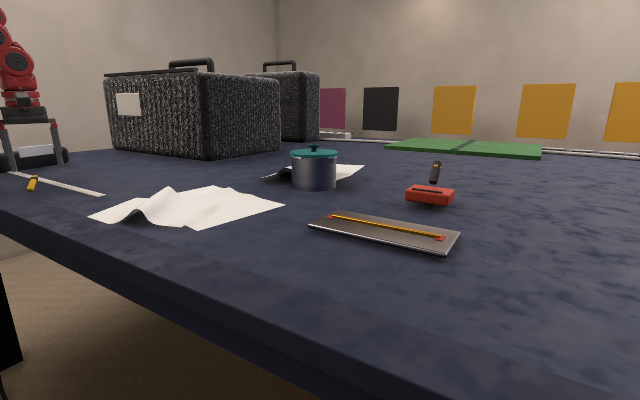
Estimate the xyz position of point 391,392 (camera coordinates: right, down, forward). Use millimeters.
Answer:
(49, 131, 235)

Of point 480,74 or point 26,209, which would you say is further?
point 480,74

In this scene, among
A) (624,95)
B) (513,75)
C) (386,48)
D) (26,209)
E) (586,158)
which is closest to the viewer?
(26,209)

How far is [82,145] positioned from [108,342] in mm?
1603

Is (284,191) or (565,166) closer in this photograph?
(284,191)

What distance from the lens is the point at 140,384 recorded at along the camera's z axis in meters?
1.197

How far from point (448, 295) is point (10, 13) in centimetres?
278.0

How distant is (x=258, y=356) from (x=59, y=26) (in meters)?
2.761

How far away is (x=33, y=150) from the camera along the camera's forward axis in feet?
3.458

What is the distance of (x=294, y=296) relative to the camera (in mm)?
324

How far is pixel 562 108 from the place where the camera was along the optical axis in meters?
2.294

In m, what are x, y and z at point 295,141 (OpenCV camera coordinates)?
(-0.129, -0.308, 1.821)

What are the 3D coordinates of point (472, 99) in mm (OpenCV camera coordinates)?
(1130, -745, 2564)

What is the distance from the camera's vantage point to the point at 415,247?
471 mm

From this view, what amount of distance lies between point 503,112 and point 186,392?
2.984 metres

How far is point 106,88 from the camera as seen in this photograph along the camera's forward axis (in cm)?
141.4

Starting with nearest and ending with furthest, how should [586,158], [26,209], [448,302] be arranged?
[448,302] → [26,209] → [586,158]

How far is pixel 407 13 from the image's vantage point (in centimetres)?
313.0

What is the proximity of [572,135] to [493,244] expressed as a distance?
283.1 centimetres

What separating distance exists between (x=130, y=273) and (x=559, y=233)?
0.623 metres

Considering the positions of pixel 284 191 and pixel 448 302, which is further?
pixel 284 191

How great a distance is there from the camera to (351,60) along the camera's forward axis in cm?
350.9

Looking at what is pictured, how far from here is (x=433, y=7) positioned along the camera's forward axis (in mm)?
3008
